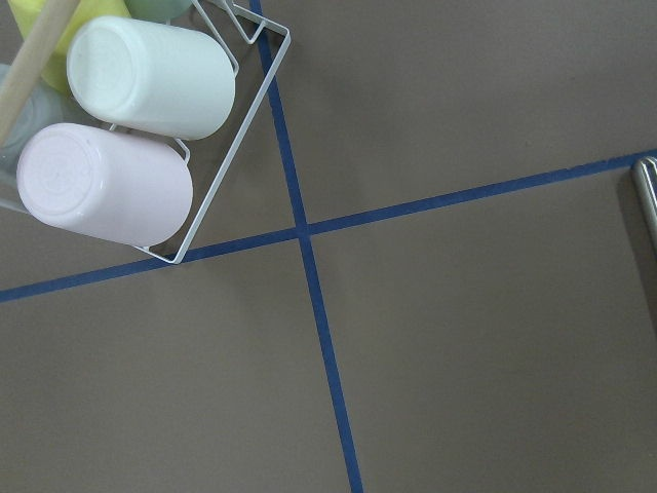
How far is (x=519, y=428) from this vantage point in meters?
0.394

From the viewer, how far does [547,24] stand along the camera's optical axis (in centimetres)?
42.1

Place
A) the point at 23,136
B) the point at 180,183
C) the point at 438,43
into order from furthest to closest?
the point at 438,43 > the point at 180,183 > the point at 23,136

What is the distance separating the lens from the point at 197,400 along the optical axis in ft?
1.326

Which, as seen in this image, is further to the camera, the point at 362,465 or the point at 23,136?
the point at 362,465

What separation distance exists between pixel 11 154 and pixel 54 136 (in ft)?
0.109

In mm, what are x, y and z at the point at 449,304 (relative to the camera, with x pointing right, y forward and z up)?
(102, 404, -47)

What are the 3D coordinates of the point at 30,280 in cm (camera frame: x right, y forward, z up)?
(-26.2, 41.7, -2.8)

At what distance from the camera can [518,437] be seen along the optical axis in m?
0.393

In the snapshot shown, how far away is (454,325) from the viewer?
15.85 inches

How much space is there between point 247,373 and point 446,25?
35.1 centimetres

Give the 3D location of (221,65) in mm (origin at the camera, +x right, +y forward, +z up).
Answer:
(-72, 318, 123)

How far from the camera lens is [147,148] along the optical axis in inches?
11.68

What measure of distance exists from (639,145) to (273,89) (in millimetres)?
321

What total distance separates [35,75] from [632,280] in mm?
454

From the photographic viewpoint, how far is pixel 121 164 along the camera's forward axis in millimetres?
267

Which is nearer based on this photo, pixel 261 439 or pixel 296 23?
pixel 261 439

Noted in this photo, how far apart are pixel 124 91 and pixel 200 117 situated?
57 mm

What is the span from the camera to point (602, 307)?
0.399 meters

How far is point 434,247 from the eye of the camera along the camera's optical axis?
0.408m

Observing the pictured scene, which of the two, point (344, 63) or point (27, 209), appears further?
point (344, 63)

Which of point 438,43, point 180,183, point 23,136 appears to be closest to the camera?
point 23,136

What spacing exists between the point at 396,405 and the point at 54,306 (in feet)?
1.003
